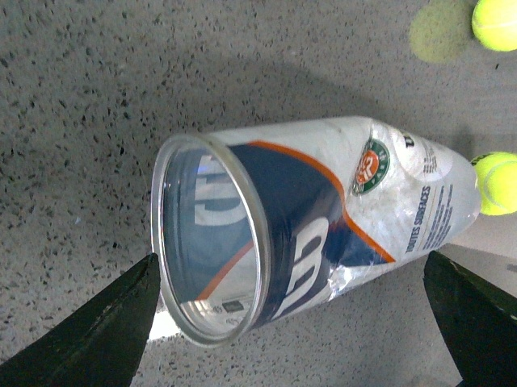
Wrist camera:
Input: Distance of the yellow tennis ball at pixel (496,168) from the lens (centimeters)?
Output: around 30.8 centimeters
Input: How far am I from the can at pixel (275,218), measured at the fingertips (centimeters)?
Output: around 1.5 centimeters
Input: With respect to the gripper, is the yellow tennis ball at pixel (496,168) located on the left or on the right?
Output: right
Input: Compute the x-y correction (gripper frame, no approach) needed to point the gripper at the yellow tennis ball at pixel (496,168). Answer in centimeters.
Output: right: 22.1 centimeters, then down: 6.0 centimeters
